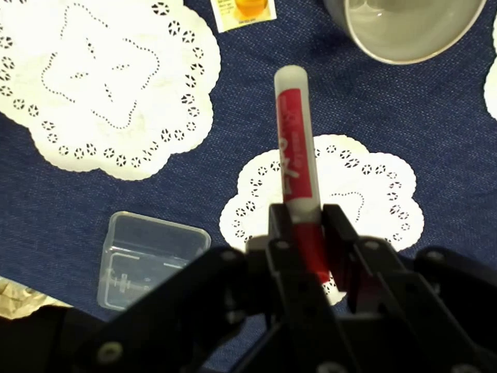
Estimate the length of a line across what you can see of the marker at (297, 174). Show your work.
Actual size ~ 1.6 cm
Opposite edges: (281, 176), (316, 173)
Apparent size = sqrt((316 - 281)**2 + (176 - 173)**2) = 35 px
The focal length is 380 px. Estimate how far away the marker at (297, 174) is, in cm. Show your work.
Distance from the camera = focal length * actual size / apparent size = 380 * 1.6 / 35 = 17.4 cm
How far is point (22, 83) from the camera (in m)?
0.392
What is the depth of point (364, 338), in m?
0.089
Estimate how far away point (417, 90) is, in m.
0.387
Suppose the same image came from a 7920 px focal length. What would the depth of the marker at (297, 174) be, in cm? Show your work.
Distance from the camera = focal length * actual size / apparent size = 7920 * 1.6 / 35 = 362.1 cm
